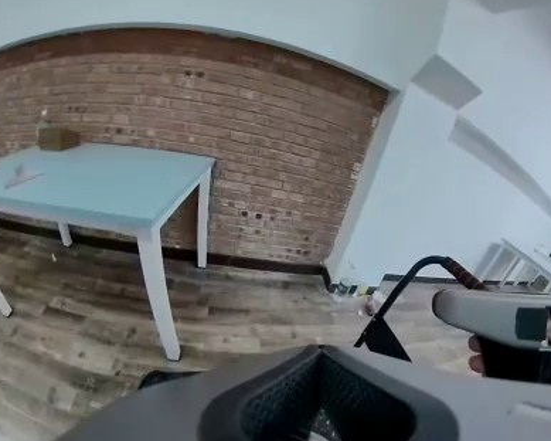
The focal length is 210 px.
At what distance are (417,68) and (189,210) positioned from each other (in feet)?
5.02

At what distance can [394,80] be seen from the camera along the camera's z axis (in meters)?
0.94

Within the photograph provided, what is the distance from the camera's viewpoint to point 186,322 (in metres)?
1.05

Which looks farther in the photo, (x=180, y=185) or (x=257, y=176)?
(x=257, y=176)

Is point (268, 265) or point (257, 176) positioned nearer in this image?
point (257, 176)

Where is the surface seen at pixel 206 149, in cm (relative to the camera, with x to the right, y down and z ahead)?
(-39.8, -40.2, 120.0)

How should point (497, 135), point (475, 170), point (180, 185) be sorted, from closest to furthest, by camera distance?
point (180, 185), point (497, 135), point (475, 170)

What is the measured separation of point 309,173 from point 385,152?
46.8cm

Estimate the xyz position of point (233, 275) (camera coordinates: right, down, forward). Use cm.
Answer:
(-29.8, 37.5, 144.7)

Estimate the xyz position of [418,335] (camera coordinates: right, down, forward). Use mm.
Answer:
(969, 797, 1133)

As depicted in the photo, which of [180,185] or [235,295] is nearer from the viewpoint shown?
[180,185]

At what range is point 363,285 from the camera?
57.38 inches

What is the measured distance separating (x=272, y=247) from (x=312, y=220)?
1.114ft

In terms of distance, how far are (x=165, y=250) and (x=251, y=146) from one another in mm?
912

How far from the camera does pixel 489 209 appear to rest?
1.45m

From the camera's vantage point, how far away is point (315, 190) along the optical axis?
1.34m

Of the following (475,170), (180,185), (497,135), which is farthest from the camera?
(475,170)

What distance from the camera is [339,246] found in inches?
56.22

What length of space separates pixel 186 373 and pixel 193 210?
93.5 centimetres

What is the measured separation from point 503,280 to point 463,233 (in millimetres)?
1563

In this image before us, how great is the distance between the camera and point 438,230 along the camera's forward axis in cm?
150.4

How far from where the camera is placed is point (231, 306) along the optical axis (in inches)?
47.46

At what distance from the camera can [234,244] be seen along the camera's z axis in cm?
147.6
